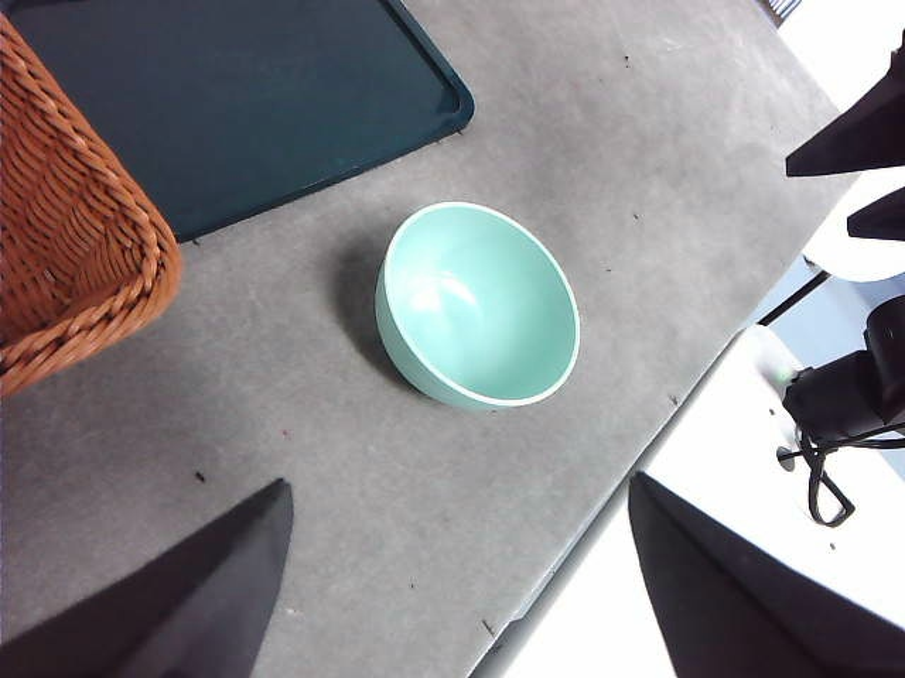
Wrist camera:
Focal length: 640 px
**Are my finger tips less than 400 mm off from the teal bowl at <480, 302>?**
yes

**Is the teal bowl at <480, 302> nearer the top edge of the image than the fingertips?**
yes

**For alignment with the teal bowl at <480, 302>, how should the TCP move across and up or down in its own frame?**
9 mm right / 48 mm down

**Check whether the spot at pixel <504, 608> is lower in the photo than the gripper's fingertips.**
yes

